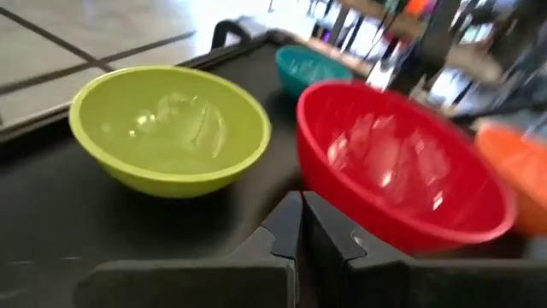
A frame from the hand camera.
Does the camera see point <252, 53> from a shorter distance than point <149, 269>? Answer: no
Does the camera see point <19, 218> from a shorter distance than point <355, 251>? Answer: no
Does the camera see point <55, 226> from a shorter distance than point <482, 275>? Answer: no
